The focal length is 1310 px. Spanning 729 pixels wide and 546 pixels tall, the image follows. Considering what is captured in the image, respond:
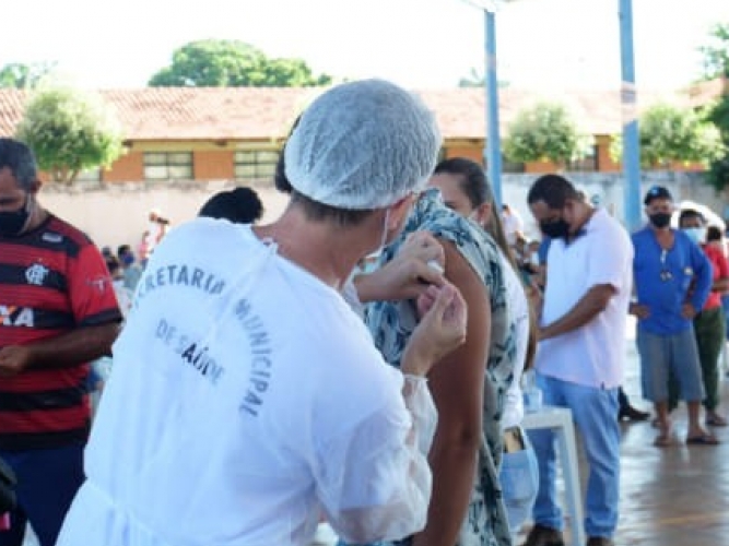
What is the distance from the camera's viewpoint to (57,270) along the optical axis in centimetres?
422

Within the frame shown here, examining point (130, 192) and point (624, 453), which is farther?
point (130, 192)

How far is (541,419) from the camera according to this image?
5956 mm

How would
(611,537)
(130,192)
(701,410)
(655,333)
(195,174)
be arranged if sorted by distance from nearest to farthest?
(611,537), (655,333), (701,410), (130,192), (195,174)

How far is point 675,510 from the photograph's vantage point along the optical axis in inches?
285

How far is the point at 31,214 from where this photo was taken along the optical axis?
4260mm

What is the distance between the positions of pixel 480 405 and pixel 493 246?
1.27ft

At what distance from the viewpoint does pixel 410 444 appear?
1.96 meters

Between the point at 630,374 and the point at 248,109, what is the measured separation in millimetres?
33159

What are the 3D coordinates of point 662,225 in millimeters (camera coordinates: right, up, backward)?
(2040, 325, -8937)

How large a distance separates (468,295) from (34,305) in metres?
2.07

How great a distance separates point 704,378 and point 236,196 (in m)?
5.82

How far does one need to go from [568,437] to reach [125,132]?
38.9 metres

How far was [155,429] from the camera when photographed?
75.8 inches

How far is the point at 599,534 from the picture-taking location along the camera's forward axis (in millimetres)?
6396

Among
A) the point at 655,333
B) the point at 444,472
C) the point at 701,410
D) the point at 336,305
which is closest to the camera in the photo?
the point at 336,305

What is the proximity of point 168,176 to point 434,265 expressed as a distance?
43.2m

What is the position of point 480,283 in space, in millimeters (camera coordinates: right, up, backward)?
(231, -21, -2614)

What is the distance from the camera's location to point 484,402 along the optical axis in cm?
278

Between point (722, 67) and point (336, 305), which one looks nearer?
point (336, 305)

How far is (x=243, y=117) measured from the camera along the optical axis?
4464cm

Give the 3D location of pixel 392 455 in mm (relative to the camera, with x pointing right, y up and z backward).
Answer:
(40, -259, -1856)

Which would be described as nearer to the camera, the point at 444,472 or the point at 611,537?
the point at 444,472
